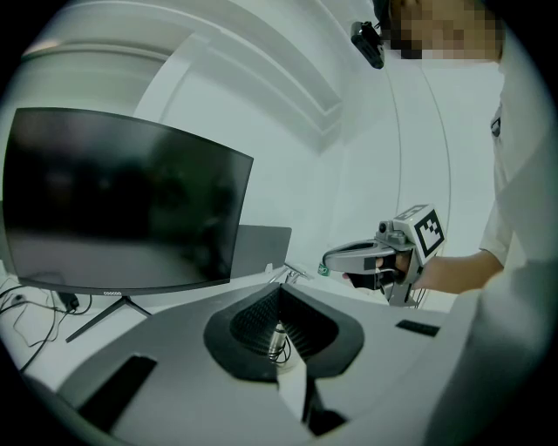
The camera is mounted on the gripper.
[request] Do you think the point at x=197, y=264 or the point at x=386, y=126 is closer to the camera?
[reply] The point at x=197, y=264
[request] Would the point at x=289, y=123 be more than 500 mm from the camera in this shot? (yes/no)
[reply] Yes
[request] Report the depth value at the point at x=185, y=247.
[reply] Approx. 253 mm
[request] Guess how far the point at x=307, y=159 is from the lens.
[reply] Approx. 786 mm
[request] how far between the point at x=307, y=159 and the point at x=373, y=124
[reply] Approx. 536 mm
